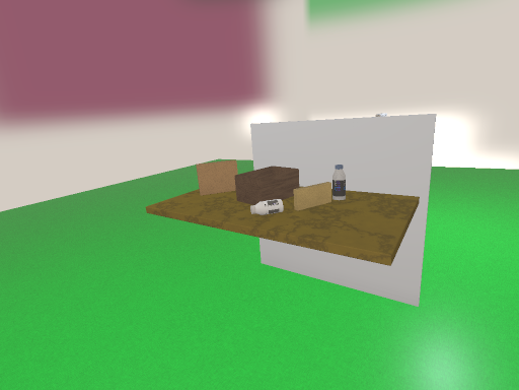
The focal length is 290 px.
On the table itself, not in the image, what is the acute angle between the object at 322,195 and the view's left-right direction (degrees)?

Approximately 28 deg.

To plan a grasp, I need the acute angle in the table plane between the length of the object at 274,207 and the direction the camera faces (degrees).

Approximately 76 deg.

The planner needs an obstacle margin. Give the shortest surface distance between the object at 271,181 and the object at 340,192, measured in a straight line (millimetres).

Approximately 155 millimetres.

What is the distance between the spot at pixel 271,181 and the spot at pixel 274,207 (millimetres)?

Approximately 151 millimetres.

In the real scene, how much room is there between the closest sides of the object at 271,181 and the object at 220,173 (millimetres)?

Approximately 131 millimetres.

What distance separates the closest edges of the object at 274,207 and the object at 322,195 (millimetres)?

Approximately 51 millimetres.

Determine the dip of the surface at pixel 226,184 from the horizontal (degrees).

Approximately 90 deg.

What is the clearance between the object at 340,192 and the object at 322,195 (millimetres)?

Approximately 30 millimetres.

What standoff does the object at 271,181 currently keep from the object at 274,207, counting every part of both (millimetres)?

Approximately 57 millimetres.

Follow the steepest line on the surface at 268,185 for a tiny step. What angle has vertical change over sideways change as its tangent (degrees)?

Approximately 90 deg.

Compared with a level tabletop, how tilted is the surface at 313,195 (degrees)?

Approximately 90 deg.

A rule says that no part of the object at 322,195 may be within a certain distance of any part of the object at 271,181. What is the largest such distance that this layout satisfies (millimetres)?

Approximately 119 millimetres.

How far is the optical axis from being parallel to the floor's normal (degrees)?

Approximately 74 deg.

